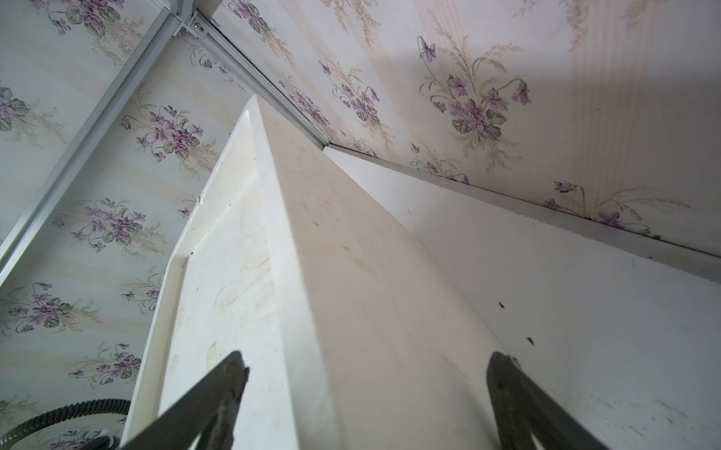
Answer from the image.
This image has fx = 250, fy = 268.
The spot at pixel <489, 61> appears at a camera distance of 9in.
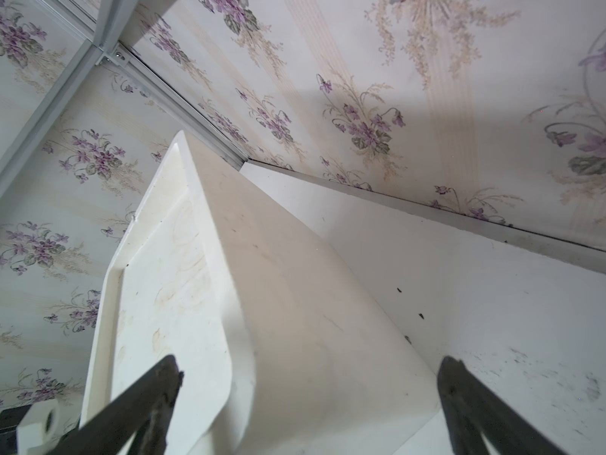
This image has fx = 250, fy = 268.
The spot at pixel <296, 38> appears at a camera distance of 11in.
